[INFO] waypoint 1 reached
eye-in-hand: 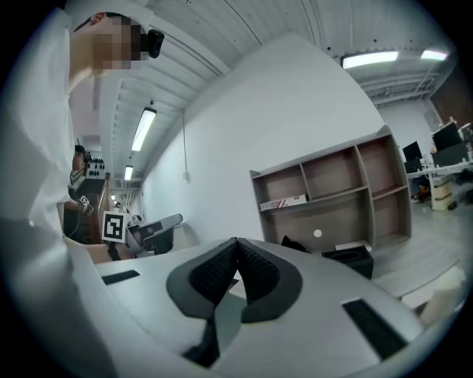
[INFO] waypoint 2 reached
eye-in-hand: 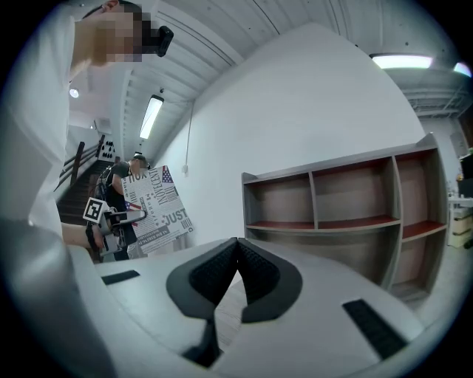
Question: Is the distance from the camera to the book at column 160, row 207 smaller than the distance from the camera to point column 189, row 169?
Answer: yes

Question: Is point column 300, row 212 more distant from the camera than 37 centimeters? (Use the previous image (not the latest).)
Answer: yes

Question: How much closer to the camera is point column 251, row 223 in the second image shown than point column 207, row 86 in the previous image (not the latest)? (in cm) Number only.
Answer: 74.6

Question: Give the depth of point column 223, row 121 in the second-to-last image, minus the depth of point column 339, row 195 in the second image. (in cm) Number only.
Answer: 70.7

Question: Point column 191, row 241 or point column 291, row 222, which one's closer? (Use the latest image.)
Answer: point column 291, row 222

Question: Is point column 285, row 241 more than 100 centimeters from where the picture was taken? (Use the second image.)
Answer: no

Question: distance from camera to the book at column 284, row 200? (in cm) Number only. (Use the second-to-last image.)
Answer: 55.7

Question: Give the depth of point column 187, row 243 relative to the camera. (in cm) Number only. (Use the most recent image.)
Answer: 122.1

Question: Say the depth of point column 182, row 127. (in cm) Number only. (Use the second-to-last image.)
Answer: 162.8

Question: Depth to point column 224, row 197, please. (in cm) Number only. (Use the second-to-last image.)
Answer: 105.2

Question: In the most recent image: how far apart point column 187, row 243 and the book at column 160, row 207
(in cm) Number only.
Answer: 118.0

